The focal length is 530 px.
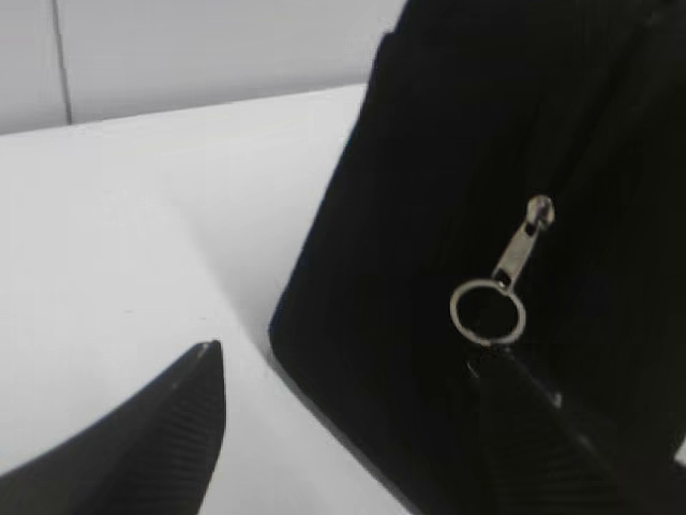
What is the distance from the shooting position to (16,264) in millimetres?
231

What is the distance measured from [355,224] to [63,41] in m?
0.232

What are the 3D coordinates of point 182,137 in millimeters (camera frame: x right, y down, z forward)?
(-101, -64, 333)

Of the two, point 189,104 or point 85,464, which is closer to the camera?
point 85,464

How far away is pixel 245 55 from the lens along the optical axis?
381mm

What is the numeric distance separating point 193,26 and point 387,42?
0.716 ft

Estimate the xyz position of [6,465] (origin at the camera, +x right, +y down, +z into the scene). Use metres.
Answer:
(-0.107, 0.071, 0.168)

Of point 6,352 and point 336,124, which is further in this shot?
point 336,124

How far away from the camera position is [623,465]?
0.238 ft

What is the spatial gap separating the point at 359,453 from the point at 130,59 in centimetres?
27.8

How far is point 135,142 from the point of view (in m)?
0.319

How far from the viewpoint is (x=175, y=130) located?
338 mm

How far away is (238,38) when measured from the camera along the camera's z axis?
0.370m

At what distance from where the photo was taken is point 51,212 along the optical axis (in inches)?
10.23

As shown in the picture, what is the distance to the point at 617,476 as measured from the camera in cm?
7.0

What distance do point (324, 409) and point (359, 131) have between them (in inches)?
4.13

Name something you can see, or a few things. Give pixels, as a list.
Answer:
- silver ring-pull zipper (504,279)

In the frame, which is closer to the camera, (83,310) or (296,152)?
(83,310)
